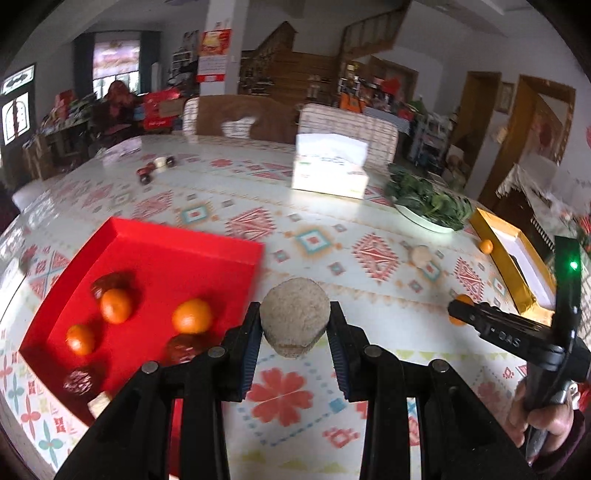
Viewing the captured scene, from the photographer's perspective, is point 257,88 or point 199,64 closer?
point 199,64

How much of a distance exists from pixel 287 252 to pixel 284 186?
18.3 centimetres

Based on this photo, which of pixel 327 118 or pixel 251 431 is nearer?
pixel 251 431

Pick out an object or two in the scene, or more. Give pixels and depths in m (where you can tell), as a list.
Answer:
- tan round fruit (294,318): 0.108 m
- bench (369,332)

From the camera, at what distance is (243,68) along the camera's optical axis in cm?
251.6

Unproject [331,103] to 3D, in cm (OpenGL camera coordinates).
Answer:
(44.0, 174.5, -230.0)

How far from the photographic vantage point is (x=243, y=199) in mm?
367

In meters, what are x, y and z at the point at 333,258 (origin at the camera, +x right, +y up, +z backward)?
(0.050, -0.012, -0.291)

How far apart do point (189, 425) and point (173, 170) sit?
0.509m

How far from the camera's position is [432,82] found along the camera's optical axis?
3.002m

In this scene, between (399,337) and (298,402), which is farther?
(399,337)

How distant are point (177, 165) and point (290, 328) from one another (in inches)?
19.58

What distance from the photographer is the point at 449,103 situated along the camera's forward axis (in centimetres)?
275.6

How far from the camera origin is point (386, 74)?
318.0 cm

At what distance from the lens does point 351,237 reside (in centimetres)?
32.8

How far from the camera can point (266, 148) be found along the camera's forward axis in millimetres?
588

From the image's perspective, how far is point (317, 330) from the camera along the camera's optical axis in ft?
0.344

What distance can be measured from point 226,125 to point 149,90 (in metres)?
6.182
